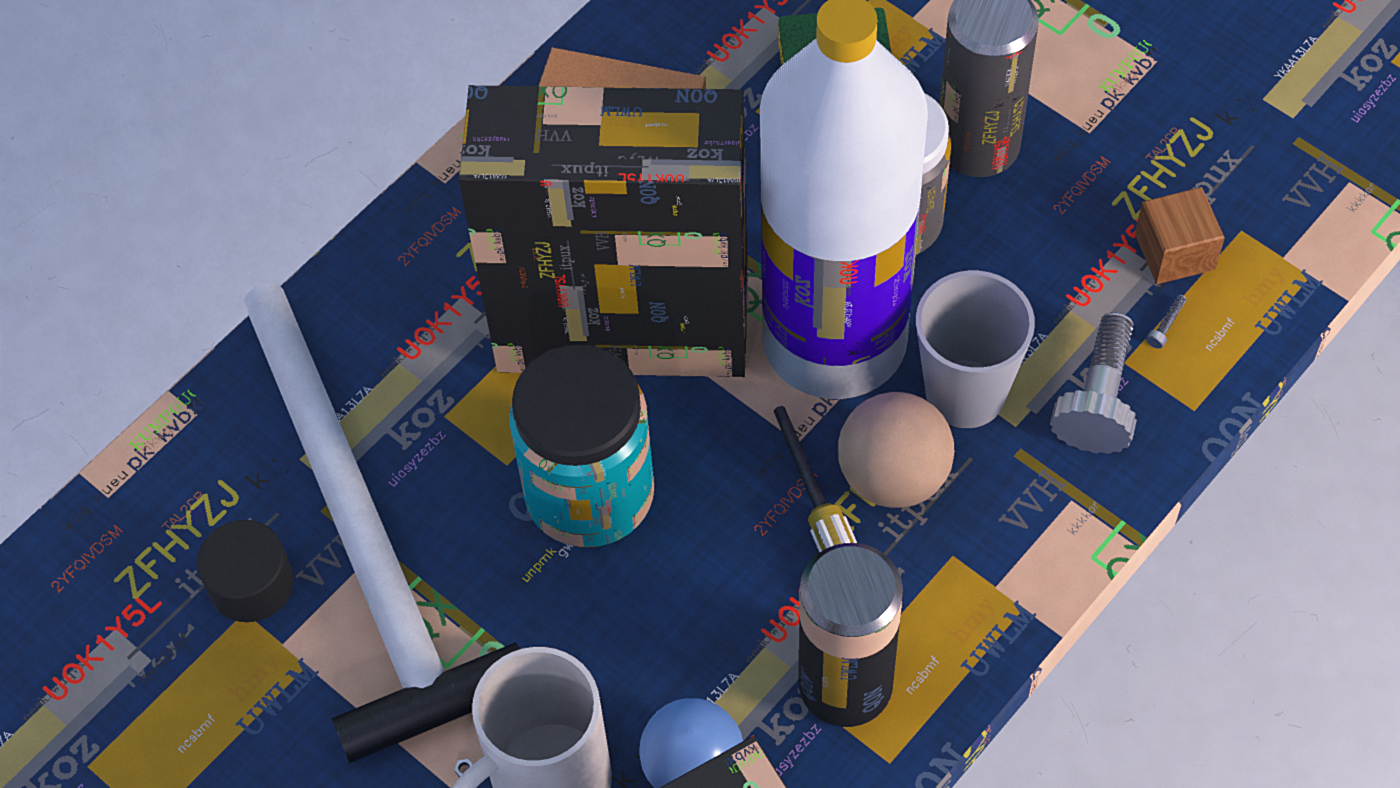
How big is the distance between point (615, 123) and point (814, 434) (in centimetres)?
24.8

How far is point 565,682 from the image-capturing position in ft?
4.355

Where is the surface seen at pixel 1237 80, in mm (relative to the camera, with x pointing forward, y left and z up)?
(1592, -344, 200)

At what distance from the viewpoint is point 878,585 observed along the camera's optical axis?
4.201 feet

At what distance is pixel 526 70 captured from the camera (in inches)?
63.44

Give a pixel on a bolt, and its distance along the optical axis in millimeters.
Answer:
(1159,334), 1489 millimeters

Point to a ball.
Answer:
[896,450]

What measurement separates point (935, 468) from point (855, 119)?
23.7 cm

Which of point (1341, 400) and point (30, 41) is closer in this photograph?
point (1341, 400)

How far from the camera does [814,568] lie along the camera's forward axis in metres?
1.286

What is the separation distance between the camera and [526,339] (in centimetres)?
146.6

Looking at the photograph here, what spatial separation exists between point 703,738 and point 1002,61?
43.5cm

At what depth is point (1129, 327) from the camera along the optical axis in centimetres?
147.5

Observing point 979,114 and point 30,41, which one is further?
point 30,41

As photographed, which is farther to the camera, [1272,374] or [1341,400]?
[1341,400]

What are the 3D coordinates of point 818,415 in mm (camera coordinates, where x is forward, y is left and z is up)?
(1482, -71, -13)

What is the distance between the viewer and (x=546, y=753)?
1379 mm

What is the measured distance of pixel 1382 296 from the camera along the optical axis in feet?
7.451

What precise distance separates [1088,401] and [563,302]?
306 millimetres
